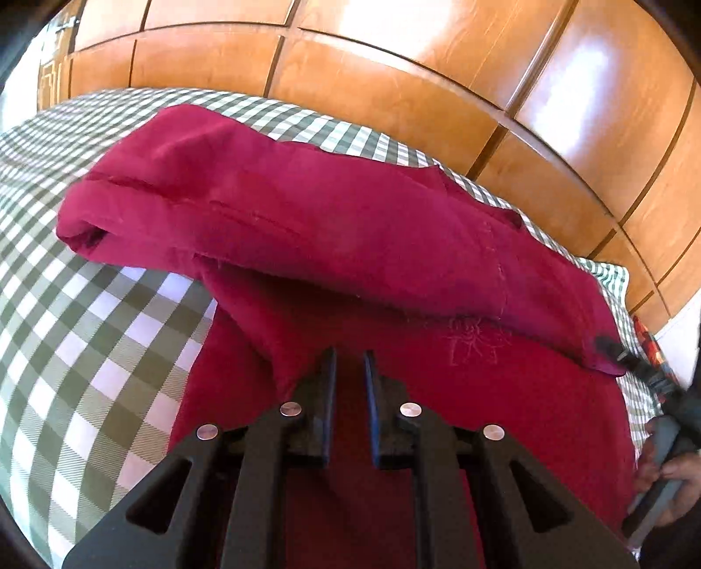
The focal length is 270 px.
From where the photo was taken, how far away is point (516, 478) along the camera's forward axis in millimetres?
49

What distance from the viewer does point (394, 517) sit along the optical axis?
0.255 feet

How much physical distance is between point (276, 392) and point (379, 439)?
4.7 centimetres

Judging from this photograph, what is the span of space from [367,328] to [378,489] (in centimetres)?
7.3

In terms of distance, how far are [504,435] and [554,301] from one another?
0.168 meters

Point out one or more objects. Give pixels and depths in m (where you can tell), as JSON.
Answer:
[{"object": "green-and-white checked bedcover", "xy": [88, 350]}, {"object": "dark red garment", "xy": [351, 245], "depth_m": 0.125}, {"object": "wooden panelled headboard", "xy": [394, 88], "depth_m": 0.342}]

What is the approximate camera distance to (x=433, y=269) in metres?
0.140

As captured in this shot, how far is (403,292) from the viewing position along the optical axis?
5.16 inches

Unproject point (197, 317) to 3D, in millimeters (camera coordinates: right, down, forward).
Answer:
(-68, 11, 107)

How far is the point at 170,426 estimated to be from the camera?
7.5 centimetres

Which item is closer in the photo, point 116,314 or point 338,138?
point 116,314

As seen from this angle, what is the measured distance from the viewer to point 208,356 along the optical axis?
0.317ft

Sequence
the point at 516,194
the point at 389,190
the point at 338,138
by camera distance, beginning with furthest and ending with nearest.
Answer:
the point at 516,194, the point at 338,138, the point at 389,190

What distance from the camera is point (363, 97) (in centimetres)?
36.2

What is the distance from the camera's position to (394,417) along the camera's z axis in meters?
0.076

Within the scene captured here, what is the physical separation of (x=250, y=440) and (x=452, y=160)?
48.8cm

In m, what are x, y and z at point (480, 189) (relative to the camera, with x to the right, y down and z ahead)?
(0.199, -0.160, 0.362)

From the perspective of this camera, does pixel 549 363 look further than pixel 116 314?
Yes
